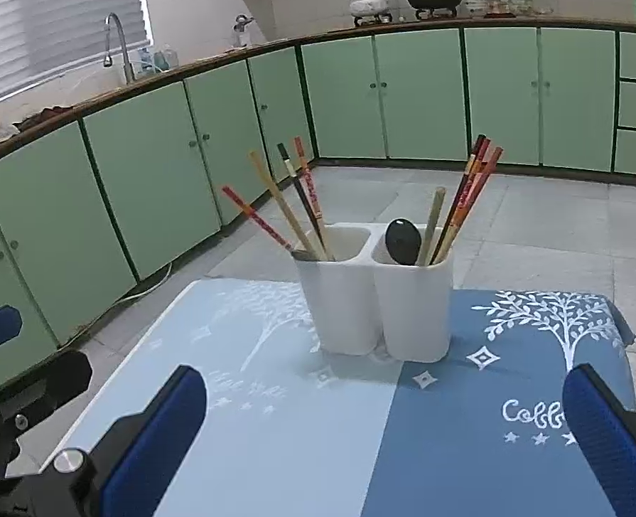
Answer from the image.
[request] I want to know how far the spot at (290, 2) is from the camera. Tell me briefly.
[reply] That's 2.70 meters.
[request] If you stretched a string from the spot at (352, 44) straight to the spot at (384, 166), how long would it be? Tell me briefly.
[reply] ~0.71 meters
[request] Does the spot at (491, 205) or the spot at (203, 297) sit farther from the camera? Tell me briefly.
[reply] The spot at (491, 205) is deeper.
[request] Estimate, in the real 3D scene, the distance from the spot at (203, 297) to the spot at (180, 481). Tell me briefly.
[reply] That's roughly 0.30 meters.
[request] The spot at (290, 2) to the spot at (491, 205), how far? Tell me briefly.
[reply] It's about 2.08 meters.
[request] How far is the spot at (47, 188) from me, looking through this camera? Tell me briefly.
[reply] Roughly 1.29 meters.
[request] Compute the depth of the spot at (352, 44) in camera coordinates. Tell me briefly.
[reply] Approximately 2.10 meters.
